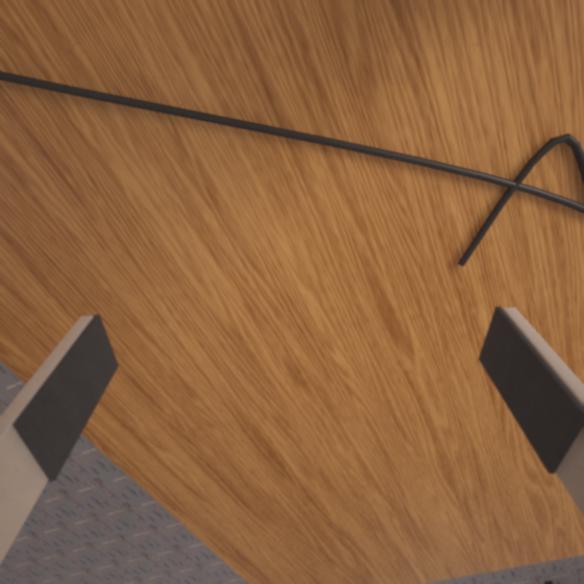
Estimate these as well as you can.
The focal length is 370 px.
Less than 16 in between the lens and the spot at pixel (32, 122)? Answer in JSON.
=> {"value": true}
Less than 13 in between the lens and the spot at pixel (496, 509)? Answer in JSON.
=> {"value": false}
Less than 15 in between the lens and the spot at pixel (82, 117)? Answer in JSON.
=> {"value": true}
